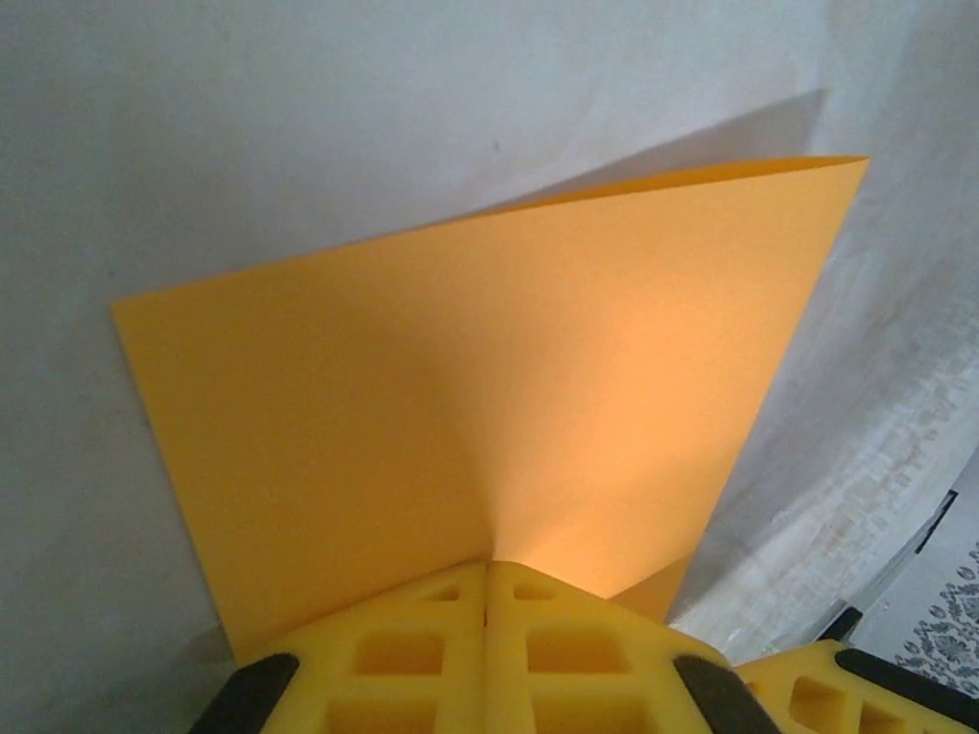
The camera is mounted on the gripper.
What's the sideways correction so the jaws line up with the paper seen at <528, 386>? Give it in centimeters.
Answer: right 0.5
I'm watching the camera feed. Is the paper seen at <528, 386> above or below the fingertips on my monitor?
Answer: above
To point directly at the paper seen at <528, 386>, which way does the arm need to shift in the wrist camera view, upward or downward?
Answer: up
